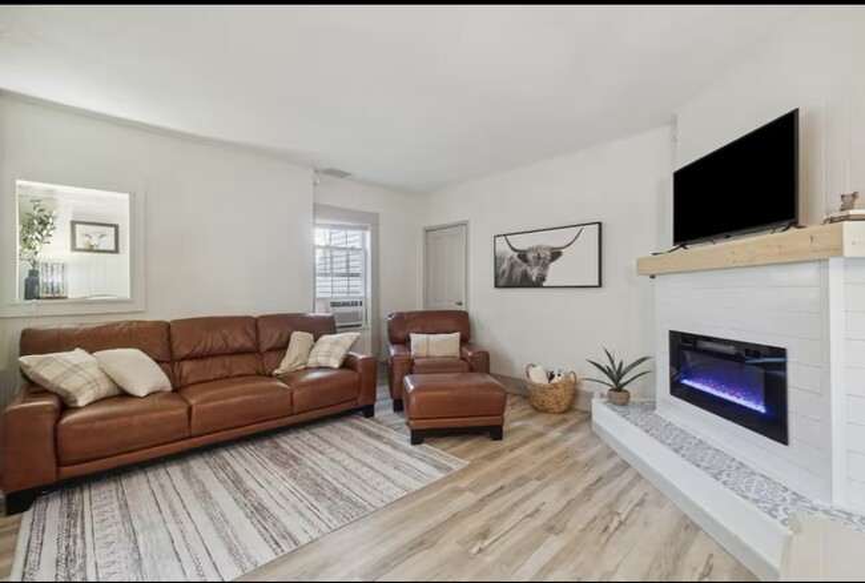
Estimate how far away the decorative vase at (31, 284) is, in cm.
277.9
